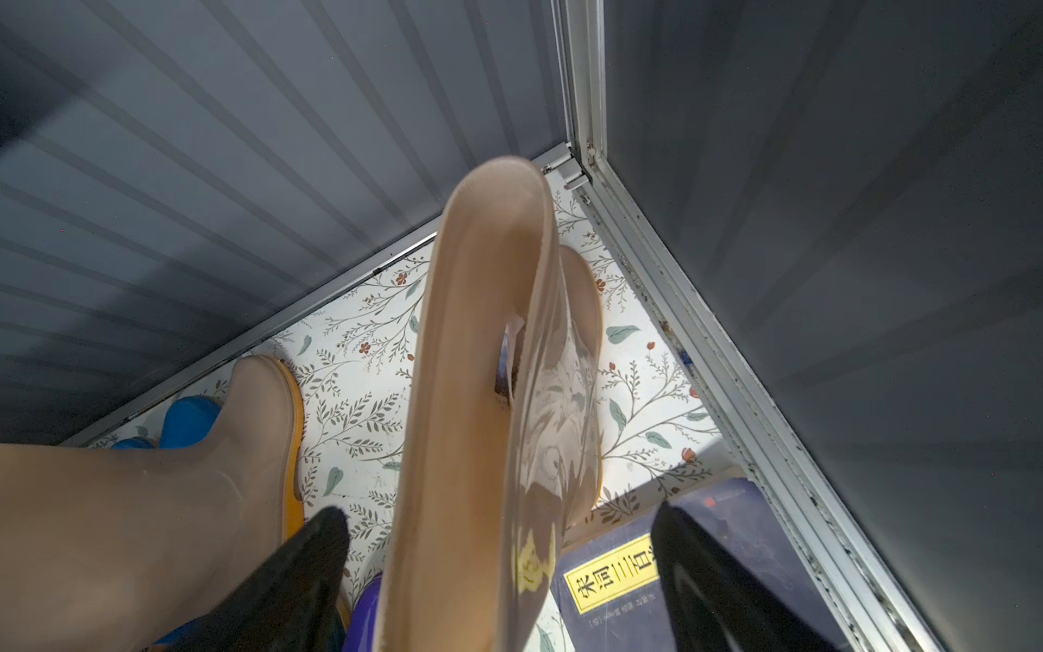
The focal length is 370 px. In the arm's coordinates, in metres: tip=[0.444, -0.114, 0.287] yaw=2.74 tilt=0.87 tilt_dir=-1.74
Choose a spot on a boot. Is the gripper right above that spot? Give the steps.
Boot: pixel (136, 535)
Spot straight below the gripper: (582, 492)
Error right in the picture ≈ -0.311 m
Error up in the picture ≈ -0.030 m
Picture right, in the arm's axes = (cos(yaw), sin(yaw)) = (cos(2.74), sin(2.74)) = (-0.920, 0.391)
Picture up, in the arm's axes = (-sin(yaw), cos(yaw)) = (-0.391, -0.920)
Move = error right × picture right + error up × picture up = -0.311 × (-0.920, 0.391) + (-0.030) × (-0.391, -0.920) = (0.298, -0.094) m
Goal = tip + move = (0.444, -0.114) + (0.298, -0.094) = (0.742, -0.208) m
Length of the move = √(0.298² + (-0.094)²) = 0.312 m
Lined up (within 0.02 m)? 0.312 ≥ 0.02, so no
